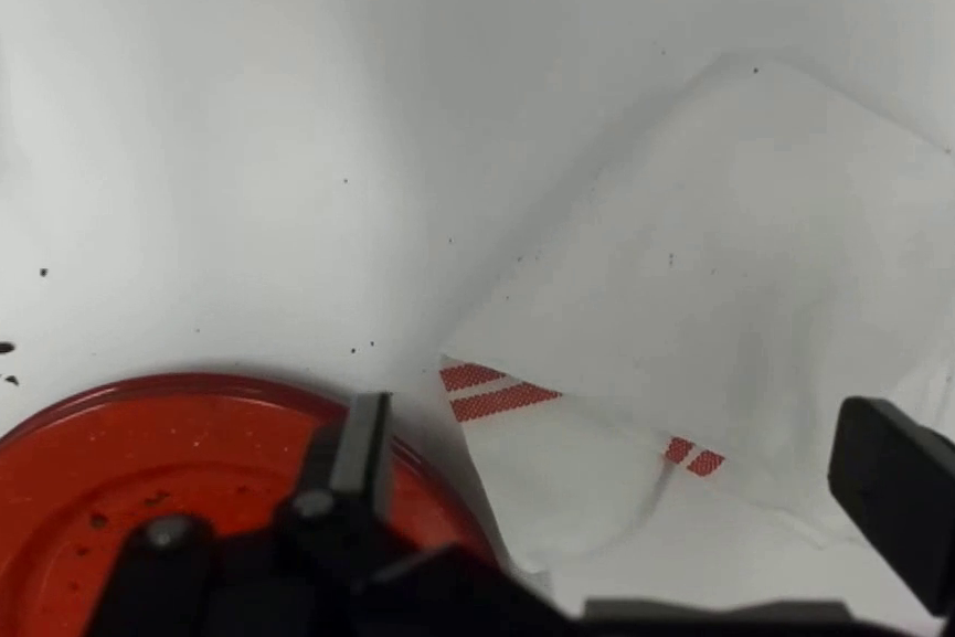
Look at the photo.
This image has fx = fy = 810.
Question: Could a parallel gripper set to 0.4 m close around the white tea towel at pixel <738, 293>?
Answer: yes

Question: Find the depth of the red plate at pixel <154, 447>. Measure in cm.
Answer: 32.8 cm

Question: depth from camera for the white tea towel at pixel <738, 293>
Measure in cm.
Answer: 33.9 cm

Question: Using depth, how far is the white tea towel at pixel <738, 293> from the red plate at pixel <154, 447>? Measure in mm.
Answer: 249 mm

